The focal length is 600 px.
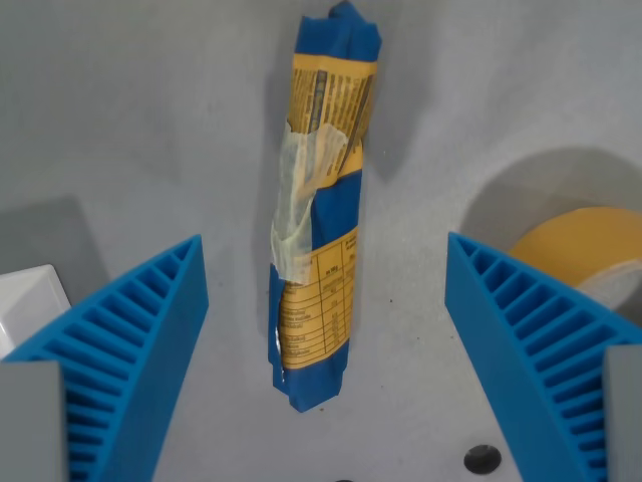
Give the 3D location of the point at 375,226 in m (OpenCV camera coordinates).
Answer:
(0.022, -0.009, 0.253)

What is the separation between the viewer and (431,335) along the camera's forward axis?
27.3cm

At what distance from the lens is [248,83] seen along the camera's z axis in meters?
0.23

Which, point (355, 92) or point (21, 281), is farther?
point (21, 281)

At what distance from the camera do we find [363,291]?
265 millimetres

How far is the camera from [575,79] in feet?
0.76

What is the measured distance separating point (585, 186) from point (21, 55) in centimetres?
22.4

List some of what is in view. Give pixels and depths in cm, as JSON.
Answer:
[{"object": "white socket box", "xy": [25, 301], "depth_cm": 23.6}, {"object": "blue bag", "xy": [319, 212], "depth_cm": 22.0}]

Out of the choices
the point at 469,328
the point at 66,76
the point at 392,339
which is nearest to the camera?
the point at 469,328

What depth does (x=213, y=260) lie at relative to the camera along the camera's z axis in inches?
10.20

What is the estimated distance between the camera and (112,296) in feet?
0.38

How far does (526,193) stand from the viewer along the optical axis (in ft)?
0.81

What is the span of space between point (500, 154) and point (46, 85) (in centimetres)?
17.6

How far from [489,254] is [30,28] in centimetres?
18.8

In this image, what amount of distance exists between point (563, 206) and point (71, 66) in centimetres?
20.0

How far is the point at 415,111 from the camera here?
0.23m

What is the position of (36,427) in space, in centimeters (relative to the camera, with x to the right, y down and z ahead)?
(-4.0, 2.5, 8.5)

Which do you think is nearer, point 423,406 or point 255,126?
point 255,126
